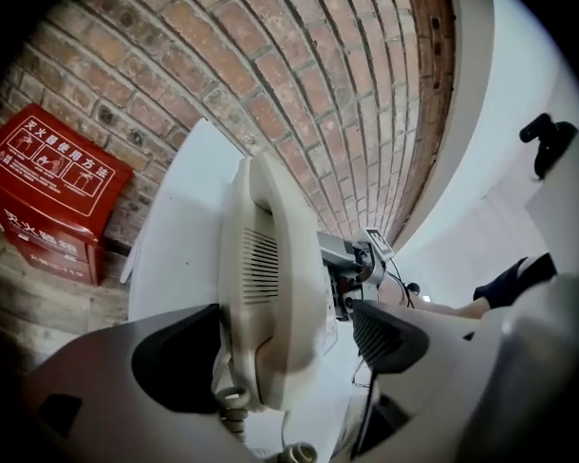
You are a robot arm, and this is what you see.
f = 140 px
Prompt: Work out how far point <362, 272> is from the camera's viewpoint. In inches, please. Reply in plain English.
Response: From the viewpoint of this photo, point <362, 272> is 6.8 inches away.

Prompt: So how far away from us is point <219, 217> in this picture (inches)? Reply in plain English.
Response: Looking through the camera, point <219, 217> is about 6.2 inches away.

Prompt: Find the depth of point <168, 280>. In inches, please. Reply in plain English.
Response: The camera sees point <168, 280> at a depth of 3.2 inches.

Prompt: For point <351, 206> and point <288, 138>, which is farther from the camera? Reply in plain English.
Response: Of point <351, 206> and point <288, 138>, the one farther from the camera is point <351, 206>.

